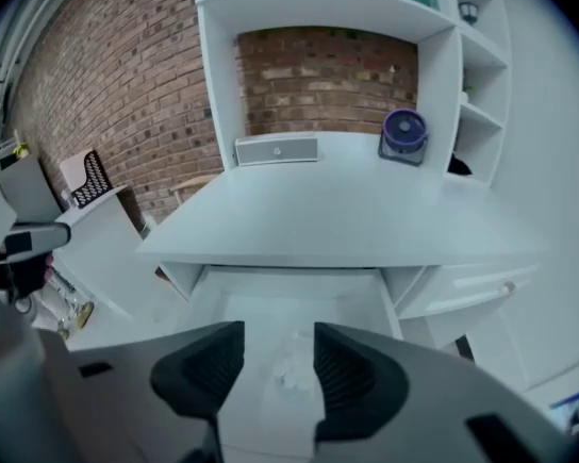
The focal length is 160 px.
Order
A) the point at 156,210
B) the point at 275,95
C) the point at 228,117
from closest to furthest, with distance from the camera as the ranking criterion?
the point at 228,117, the point at 275,95, the point at 156,210

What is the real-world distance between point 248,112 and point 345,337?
72.8 centimetres

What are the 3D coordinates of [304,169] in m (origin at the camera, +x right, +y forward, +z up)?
(0.038, 0.381, 0.151)

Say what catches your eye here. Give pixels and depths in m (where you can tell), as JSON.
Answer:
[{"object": "bench", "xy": [343, 213], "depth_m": 0.216}, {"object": "pulled-out drawer", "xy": [290, 283]}]

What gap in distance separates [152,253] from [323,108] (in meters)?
0.68

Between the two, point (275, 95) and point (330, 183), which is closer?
point (330, 183)

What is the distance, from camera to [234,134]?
1.475ft

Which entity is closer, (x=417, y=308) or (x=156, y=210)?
(x=417, y=308)

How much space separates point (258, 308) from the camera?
369 mm

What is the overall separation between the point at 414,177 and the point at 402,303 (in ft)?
1.04

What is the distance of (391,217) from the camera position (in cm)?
20.5

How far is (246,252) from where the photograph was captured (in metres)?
0.17

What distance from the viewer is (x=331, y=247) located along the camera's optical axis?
16.6 centimetres

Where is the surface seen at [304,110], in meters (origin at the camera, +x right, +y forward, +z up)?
(0.061, 0.532, 0.461)

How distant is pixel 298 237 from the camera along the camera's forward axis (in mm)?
181

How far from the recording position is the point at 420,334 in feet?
1.57

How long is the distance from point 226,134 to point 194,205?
25.6 cm

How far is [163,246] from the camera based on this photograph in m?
0.18
